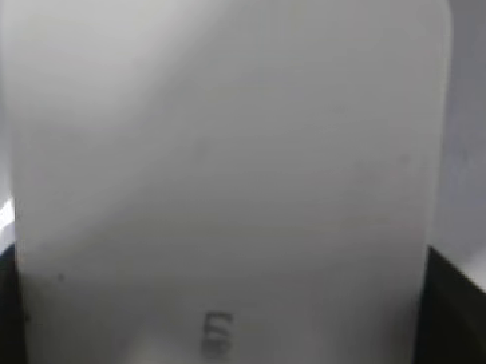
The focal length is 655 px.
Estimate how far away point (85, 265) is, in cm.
9.7
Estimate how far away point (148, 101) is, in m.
0.091
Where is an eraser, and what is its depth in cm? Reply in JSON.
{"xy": [225, 180], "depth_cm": 9.3}
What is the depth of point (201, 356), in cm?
10.0
